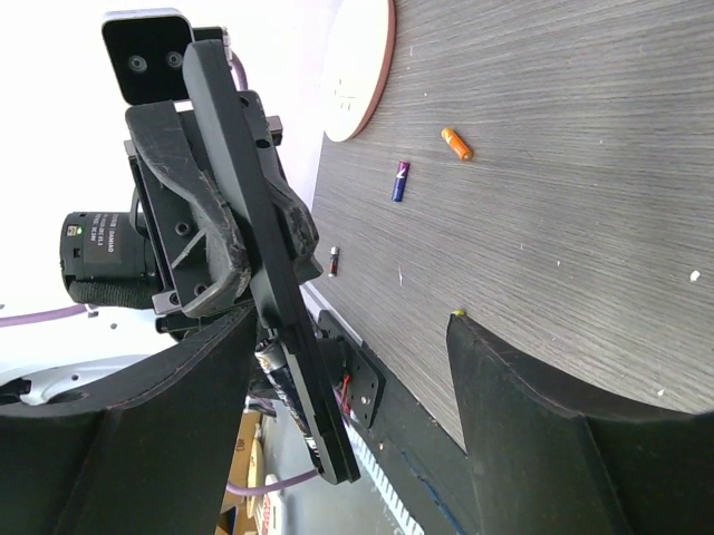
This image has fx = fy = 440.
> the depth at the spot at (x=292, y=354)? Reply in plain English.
From the viewpoint of this photo, the spot at (x=292, y=354) is 136 mm away.
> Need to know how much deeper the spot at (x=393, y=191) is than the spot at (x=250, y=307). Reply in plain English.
The difference in camera distance, the spot at (x=393, y=191) minus the spot at (x=250, y=307), is 320 mm.
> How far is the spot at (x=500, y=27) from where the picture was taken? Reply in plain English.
Along the camera's viewing axis, the spot at (x=500, y=27) is 344 mm out.
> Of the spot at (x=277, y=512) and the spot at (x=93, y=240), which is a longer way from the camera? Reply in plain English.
Of the spot at (x=277, y=512) and the spot at (x=93, y=240), the one sitting further away is the spot at (x=277, y=512).
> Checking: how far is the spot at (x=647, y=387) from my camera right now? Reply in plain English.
The camera is separated from the spot at (x=647, y=387) by 229 mm.
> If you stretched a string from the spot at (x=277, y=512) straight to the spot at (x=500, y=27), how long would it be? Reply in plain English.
distance from the spot at (x=277, y=512) to the spot at (x=500, y=27) is roughly 782 mm
